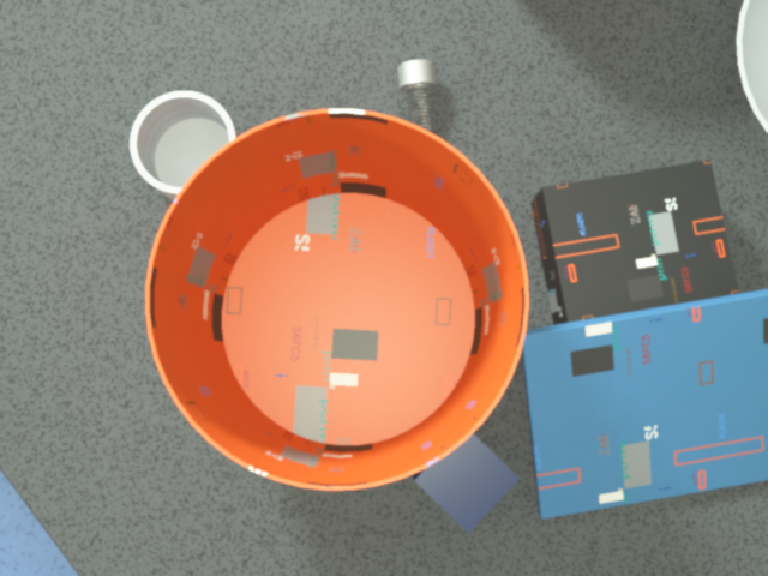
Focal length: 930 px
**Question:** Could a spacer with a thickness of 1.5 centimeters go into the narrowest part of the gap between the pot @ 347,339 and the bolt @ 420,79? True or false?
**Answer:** true

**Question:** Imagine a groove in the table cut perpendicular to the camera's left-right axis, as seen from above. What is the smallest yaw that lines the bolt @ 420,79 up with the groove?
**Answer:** approx. 3 degrees

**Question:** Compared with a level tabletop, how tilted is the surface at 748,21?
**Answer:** approx. 56 degrees

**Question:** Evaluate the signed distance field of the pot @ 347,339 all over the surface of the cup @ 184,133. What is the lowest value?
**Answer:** approx. 2.4 centimeters

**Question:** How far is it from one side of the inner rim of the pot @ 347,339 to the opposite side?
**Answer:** approx. 18.5 centimeters

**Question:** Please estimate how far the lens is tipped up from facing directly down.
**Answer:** approx. 6 degrees

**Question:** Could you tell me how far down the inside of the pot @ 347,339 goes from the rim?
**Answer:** approx. 14.5 centimeters

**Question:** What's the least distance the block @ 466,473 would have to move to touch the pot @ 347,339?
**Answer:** approx. 1.0 centimeters

